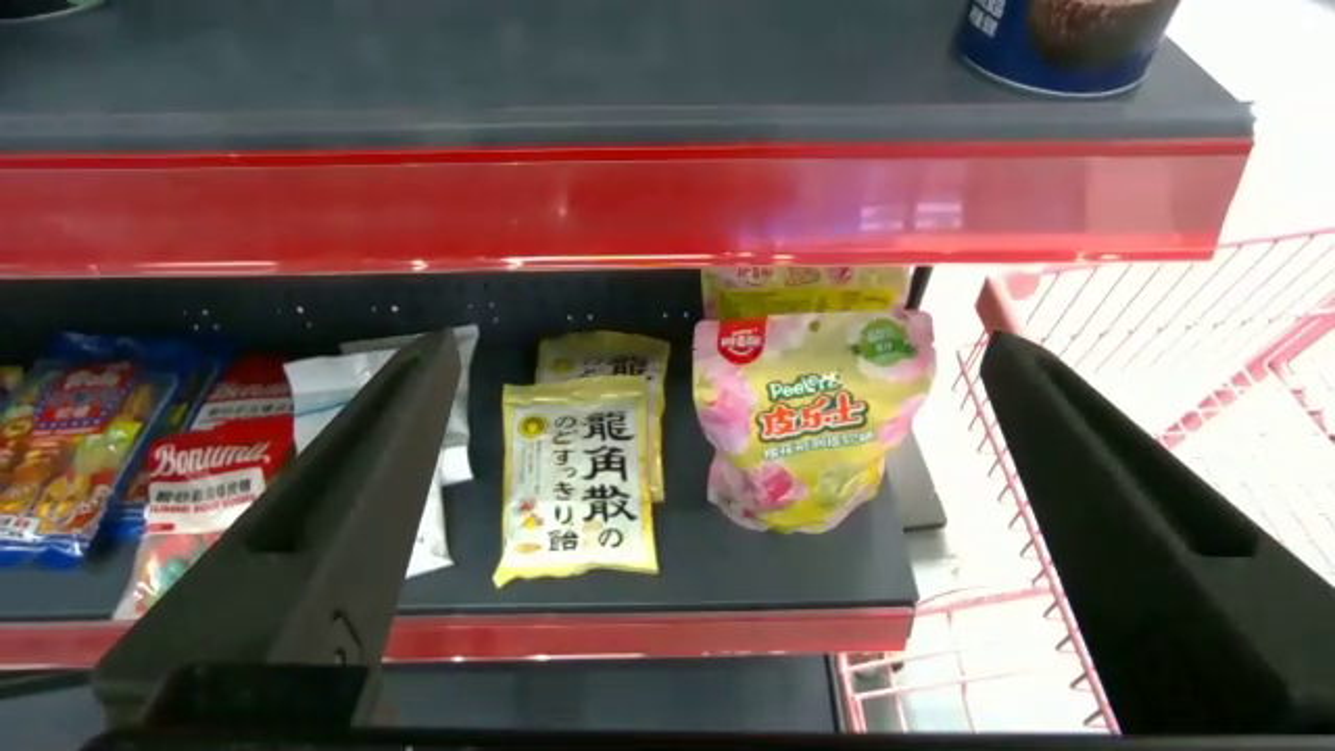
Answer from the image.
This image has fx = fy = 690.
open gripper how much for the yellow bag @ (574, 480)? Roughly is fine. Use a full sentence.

The width across the yellow bag @ (574, 480) works out to 12 cm.

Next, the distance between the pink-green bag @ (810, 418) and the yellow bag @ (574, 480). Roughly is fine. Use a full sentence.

A straight line from the pink-green bag @ (810, 418) to the yellow bag @ (574, 480) would be 21 cm long.

